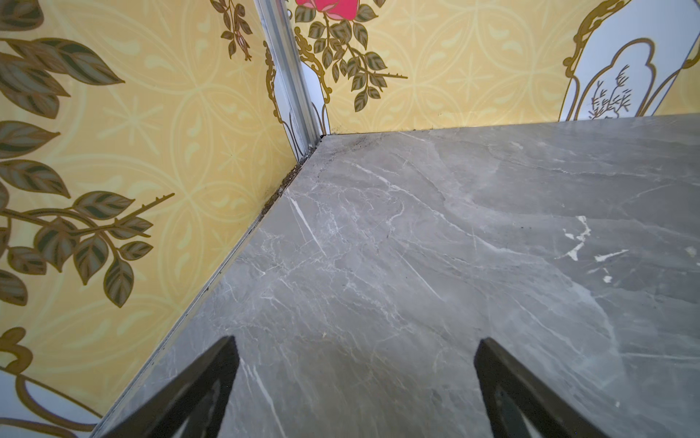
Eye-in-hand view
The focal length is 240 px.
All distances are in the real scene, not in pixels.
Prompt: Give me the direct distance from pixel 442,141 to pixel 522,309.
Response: Straight line: 28.7 cm.

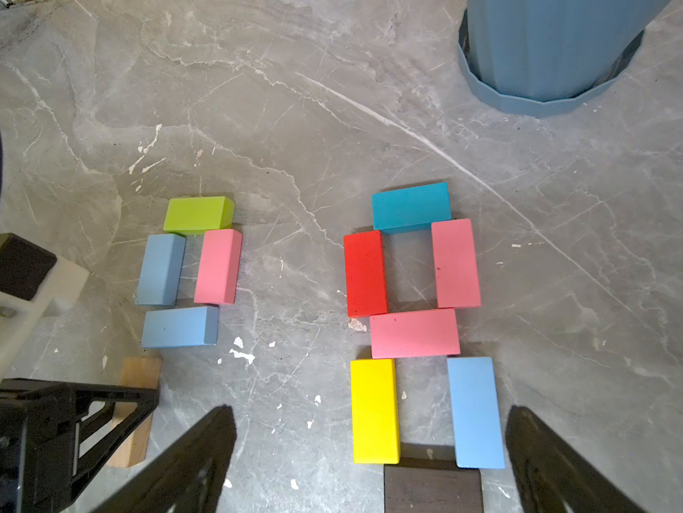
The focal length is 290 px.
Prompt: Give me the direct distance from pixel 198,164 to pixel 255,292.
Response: Straight line: 14.5 cm.

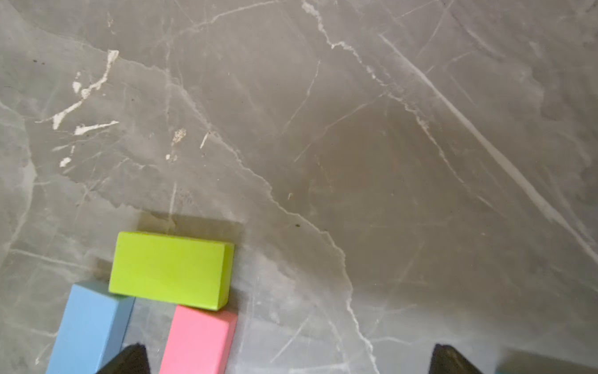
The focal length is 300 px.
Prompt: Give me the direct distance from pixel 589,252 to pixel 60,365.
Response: Straight line: 26.1 cm.

